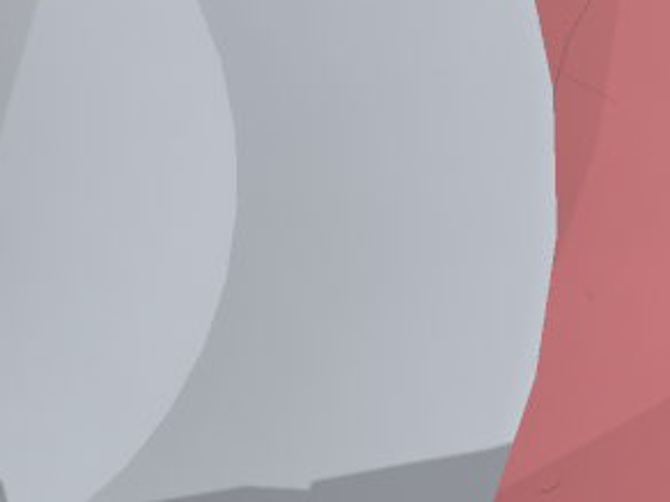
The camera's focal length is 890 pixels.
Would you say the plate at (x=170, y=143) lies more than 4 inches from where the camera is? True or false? True
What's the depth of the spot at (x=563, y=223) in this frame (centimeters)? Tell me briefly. Along the camera's viewing axis, the spot at (x=563, y=223) is 13.8 centimeters out.
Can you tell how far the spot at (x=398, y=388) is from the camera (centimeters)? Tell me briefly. Seen from the camera, the spot at (x=398, y=388) lies at a depth of 13.1 centimeters.
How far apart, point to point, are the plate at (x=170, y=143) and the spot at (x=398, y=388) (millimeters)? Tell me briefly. The 3D distance between the plate at (x=170, y=143) and the spot at (x=398, y=388) comes to 52 millimeters.
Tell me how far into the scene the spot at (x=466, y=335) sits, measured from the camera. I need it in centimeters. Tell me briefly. In camera coordinates, the spot at (x=466, y=335) has a depth of 12.7 centimeters.
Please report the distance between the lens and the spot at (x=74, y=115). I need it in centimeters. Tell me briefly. The range from the camera to the spot at (x=74, y=115) is 14.6 centimeters.
